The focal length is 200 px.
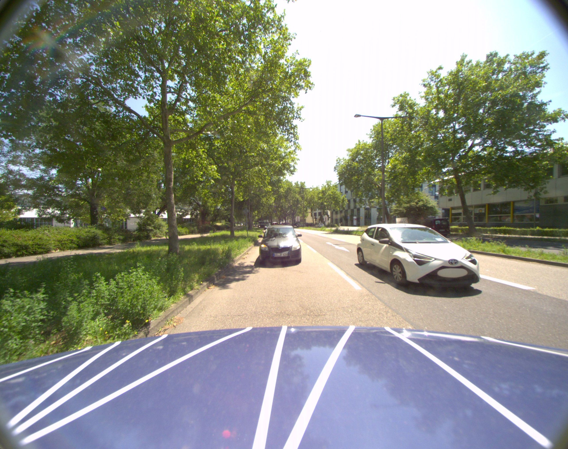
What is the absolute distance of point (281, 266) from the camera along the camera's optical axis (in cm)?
798

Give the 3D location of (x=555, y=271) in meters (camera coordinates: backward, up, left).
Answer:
(-6.40, -1.44, -8.68)

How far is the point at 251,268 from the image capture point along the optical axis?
7.61 meters

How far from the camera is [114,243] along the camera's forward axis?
1450 centimetres

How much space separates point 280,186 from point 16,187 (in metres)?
29.3

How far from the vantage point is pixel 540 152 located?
16017mm

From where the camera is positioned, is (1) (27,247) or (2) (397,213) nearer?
(1) (27,247)

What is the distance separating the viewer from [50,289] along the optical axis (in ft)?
12.8

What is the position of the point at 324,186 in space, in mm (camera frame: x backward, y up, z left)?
(-73074, 14839, -14292)

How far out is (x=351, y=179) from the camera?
36.4 meters

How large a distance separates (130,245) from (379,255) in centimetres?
1671

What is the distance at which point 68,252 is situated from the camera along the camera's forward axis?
1129 cm

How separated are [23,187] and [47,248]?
8622 mm

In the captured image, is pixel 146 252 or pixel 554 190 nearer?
pixel 146 252

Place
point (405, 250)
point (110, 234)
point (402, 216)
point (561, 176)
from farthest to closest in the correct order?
1. point (402, 216)
2. point (561, 176)
3. point (110, 234)
4. point (405, 250)

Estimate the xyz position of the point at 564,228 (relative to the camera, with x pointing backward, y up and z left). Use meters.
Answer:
(-20.41, -0.22, -28.61)

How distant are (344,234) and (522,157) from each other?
1663 centimetres

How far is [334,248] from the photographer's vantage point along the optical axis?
43.2ft

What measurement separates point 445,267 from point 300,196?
59763mm

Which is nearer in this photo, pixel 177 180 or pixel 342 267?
pixel 342 267

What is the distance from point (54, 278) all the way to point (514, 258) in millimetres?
14536

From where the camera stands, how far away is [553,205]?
2112 cm

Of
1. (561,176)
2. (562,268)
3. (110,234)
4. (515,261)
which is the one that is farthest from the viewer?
(561,176)
